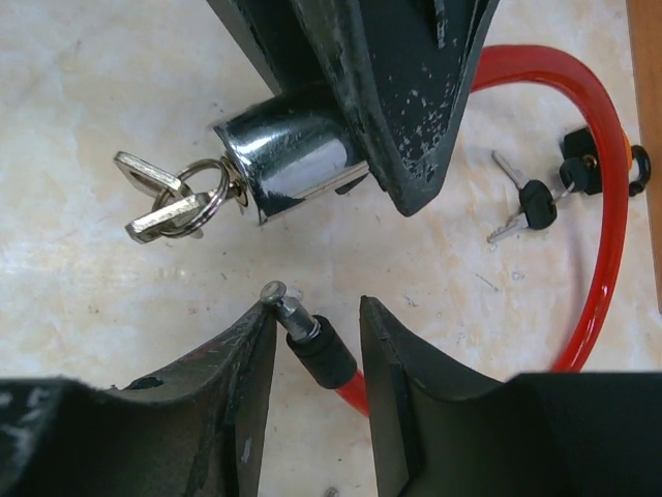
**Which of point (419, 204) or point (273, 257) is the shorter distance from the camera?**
point (419, 204)

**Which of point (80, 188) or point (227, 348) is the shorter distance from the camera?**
point (227, 348)

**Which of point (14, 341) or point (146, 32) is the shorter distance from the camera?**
point (14, 341)

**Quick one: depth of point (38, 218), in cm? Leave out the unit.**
15.7

